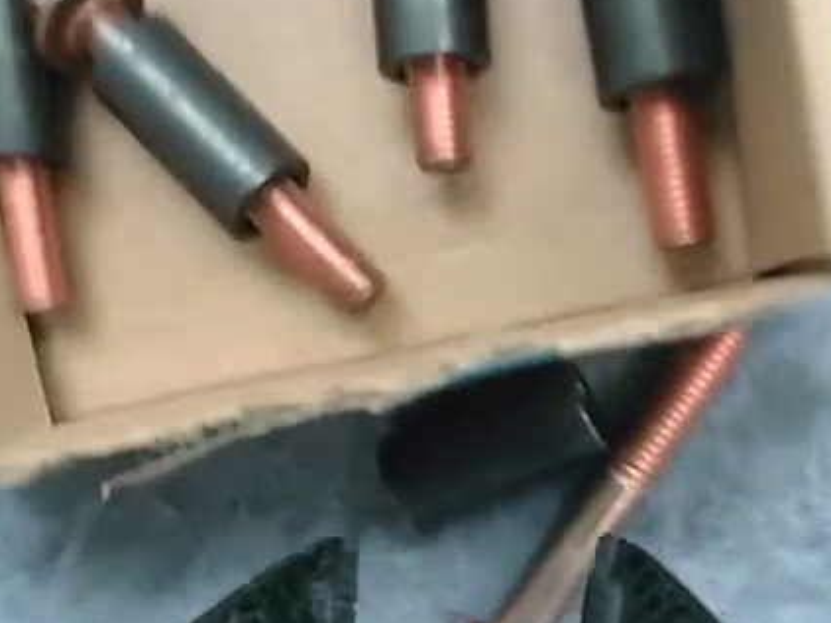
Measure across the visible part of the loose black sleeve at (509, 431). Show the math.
True size ≈ 3.6 cm
Edge pixels: (382, 480), (595, 399)
Apparent size = √((595 − 382)² + (480 − 399)²) = 228 px
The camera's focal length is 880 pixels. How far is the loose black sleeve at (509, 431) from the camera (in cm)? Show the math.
Depth = focal length × true size ÷ apparent size = 880 × 3.6 ÷ 228 = 13.9 cm
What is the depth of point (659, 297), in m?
0.137
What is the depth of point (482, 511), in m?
0.154
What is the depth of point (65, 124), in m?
0.165
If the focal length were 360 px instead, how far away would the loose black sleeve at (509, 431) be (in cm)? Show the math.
Depth = focal length × true size ÷ apparent size = 360 × 3.6 ÷ 228 = 5.7 cm
